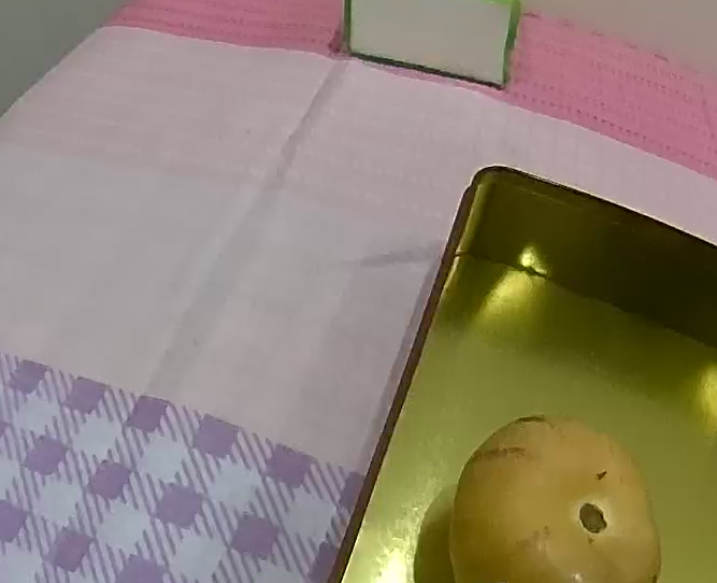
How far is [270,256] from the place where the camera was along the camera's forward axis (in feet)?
0.868

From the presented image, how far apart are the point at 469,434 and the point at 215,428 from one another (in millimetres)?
86

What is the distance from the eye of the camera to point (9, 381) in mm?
213

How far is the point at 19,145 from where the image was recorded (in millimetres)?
304

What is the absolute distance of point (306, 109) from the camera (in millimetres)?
339

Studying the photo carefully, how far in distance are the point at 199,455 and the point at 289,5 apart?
0.336 meters

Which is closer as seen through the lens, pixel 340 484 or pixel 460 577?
pixel 460 577

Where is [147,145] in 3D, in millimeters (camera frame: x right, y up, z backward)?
(-100, 74, -308)

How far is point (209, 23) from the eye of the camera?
40.3 cm

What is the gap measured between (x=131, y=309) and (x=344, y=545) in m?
0.138

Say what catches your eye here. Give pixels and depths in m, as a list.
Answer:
- yellow fruit [556,527]: 0.151 m

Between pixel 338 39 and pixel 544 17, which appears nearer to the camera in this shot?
pixel 338 39

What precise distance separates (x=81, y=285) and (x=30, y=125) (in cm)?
13.0

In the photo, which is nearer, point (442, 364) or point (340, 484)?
point (340, 484)

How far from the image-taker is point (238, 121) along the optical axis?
0.327m

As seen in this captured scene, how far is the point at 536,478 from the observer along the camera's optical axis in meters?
0.160

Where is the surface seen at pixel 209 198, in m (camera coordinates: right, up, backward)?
(-0.064, 0.042, -0.285)

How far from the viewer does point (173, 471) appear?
0.649ft
